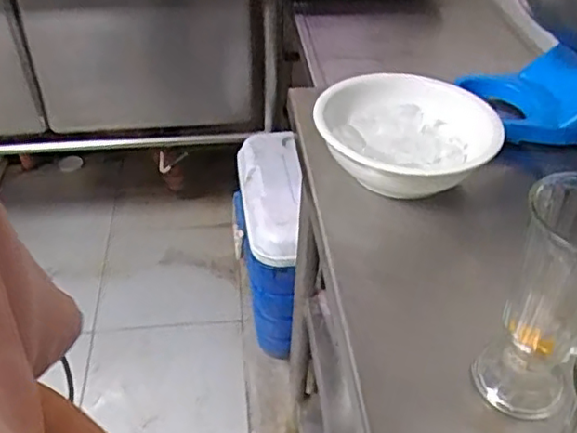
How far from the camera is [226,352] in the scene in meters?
1.628

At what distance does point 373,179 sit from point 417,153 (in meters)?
0.086

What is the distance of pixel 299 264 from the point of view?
3.691 feet

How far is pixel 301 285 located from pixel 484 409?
64.8cm

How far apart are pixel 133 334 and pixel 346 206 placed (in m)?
1.210

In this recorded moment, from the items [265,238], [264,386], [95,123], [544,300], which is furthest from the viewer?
[95,123]

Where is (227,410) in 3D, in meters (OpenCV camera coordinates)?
(-0.148, 0.467, 1.500)

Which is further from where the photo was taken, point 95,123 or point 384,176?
point 95,123

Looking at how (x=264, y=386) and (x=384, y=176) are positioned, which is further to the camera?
(x=264, y=386)

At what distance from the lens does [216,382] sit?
156.5cm

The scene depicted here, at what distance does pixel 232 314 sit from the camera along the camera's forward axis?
170.9cm

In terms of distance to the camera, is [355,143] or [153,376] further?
[153,376]

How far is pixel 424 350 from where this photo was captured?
72.1 cm

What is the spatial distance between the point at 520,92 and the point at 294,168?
0.546 meters

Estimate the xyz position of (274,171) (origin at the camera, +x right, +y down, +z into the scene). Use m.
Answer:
(-0.032, -0.104, 1.427)

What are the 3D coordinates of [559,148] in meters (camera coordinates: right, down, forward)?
(0.352, -0.089, 0.800)

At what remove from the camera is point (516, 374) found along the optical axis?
1.616ft

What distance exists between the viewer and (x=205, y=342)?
1.668 meters

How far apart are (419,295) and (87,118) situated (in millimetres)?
1240

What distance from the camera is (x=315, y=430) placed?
50.51 inches

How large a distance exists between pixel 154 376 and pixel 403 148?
1.129 m

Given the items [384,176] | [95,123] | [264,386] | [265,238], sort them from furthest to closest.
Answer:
[95,123] → [264,386] → [265,238] → [384,176]

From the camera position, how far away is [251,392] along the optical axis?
1505mm
